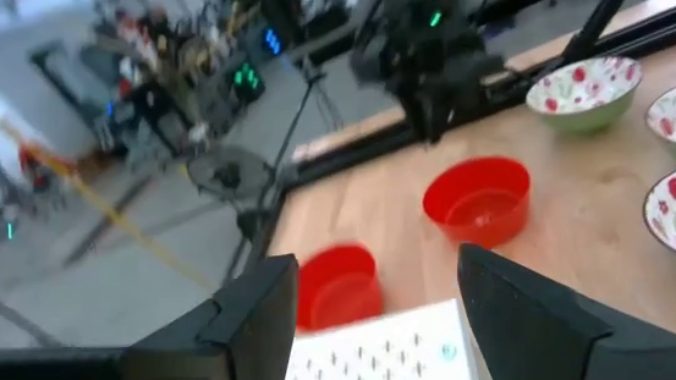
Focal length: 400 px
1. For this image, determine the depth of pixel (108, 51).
Looks like 372.8 centimeters.
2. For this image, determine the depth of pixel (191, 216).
Looks like 319.0 centimeters.
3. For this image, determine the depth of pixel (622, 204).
Looks like 38.7 centimeters.
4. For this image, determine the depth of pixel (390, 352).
Looks like 20.3 centimeters.
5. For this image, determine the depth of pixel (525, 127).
Looks like 55.6 centimeters.
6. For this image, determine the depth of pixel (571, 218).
Looks like 40.4 centimeters.
